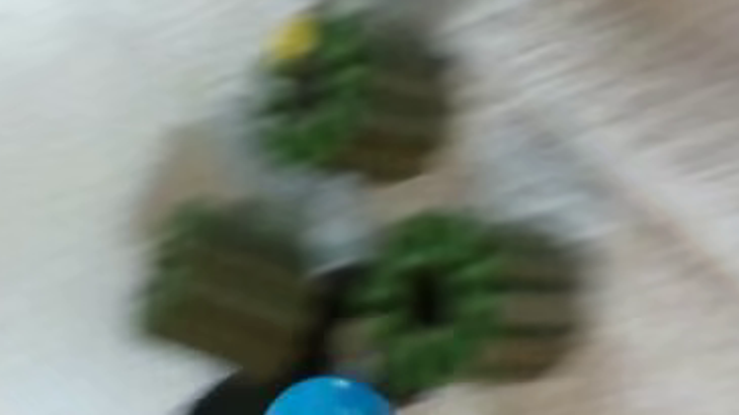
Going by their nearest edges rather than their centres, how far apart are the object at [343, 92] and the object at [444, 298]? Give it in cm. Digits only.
2.7
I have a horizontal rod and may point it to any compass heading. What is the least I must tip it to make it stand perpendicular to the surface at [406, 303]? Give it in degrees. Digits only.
77
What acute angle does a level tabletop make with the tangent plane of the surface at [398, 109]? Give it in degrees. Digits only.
88
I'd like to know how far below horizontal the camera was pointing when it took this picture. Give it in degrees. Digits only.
48
